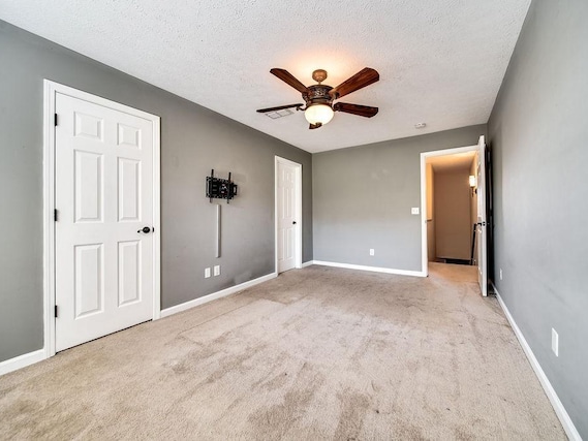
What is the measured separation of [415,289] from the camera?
346 cm

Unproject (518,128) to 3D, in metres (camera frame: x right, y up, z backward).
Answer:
(1.88, 0.77, -1.99)

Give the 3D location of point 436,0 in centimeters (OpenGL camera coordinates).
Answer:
(93, 142, -156)

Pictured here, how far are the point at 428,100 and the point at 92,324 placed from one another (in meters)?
4.17

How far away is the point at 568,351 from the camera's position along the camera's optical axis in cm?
118

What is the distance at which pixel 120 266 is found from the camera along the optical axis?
94.7 inches

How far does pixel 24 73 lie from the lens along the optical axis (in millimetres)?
1897

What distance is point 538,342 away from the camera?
5.16 ft

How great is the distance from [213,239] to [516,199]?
324cm

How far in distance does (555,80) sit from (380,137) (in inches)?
122

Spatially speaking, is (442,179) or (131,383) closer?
(131,383)

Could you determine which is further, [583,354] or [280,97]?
[280,97]

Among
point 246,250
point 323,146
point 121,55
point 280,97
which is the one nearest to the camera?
point 121,55

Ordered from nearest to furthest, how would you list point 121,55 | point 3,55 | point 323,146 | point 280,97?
point 3,55 → point 121,55 → point 280,97 → point 323,146

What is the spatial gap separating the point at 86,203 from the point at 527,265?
11.9 feet

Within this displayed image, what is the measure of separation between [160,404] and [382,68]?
3.08 metres

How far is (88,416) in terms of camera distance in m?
1.38

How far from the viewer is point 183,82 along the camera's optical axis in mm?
2580

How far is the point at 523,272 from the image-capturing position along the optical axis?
191 cm

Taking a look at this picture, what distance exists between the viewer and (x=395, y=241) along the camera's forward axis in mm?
4440

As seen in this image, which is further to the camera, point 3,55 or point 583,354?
point 3,55

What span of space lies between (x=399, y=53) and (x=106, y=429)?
3.21 metres

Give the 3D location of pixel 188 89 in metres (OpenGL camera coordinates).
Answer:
(-1.14, 1.43, -2.72)
